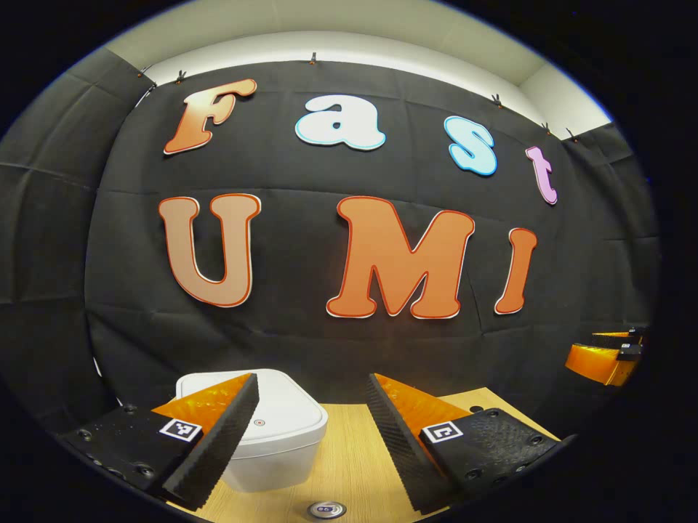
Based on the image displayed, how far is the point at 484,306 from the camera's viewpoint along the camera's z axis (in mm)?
642

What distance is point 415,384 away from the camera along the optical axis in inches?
26.31

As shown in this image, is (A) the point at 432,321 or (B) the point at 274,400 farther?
(A) the point at 432,321

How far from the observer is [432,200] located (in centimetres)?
58.9

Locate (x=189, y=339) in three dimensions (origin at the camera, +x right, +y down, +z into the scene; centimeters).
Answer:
(-48.6, 27.8, 56.0)

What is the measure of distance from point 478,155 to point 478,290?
18.88 inches

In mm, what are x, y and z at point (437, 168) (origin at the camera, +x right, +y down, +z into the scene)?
(259, -295, 582)

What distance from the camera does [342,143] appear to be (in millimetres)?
564

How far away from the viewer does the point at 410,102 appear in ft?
1.84

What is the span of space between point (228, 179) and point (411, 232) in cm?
51.0

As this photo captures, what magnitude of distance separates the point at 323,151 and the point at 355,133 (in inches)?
4.63

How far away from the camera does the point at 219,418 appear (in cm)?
7.1

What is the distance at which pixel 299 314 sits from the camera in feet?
1.91

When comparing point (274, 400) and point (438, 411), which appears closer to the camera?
point (438, 411)

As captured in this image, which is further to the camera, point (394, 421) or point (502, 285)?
point (502, 285)

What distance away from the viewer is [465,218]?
1.947 feet

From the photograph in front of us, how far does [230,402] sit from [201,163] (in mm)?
688

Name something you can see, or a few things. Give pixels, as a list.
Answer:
- desk [356,465]
